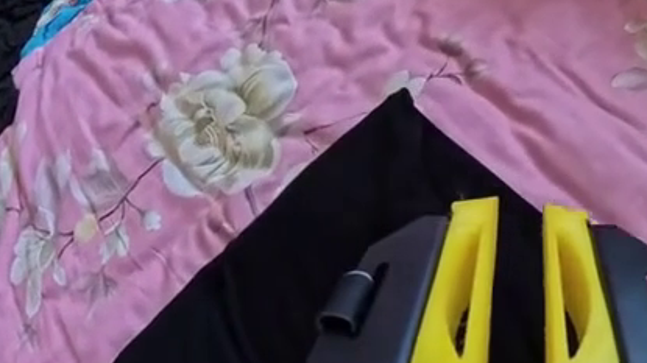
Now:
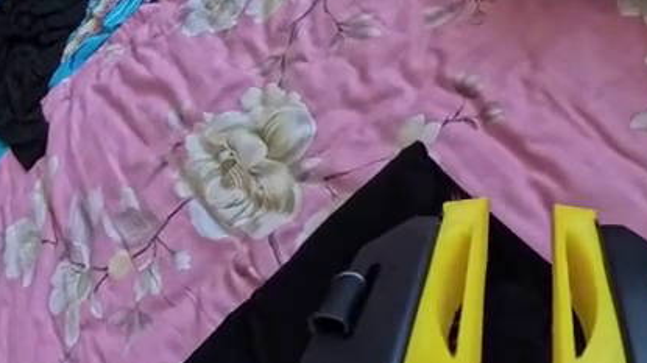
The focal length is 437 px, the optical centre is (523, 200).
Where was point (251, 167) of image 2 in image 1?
[228, 124]
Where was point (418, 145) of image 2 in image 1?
[403, 93]
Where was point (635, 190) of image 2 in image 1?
[619, 142]
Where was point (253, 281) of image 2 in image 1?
[226, 235]
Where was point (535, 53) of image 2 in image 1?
[518, 17]
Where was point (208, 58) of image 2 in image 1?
[187, 22]
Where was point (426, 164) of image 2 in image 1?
[412, 112]
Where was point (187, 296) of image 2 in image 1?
[156, 257]
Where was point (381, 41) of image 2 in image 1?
[364, 4]
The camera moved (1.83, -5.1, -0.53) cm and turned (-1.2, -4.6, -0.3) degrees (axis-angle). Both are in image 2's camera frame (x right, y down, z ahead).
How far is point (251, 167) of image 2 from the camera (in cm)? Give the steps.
In image 1: (228, 124)
Lens distortion: too large to triangulate
Depth by eye ≈ 39.9 cm
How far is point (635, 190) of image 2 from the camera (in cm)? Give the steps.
In image 1: (619, 142)
Lens distortion: small
Without the rotation = (619, 142) rotated by (1.2, 4.6, 0.3) degrees = (657, 132)
Shift in y = 132 - 190 = -58 px
Pixels from centre = 132 - 200 = -68 px
Depth = (focal length × move down - pixels from centre × move ahead) / shift = (437 × (-5.1) - (-68) × (-0.53)) / (-58) = (-2228.7 - 36.04) / (-58) = -2264.74 / (-58) = 39.0 cm
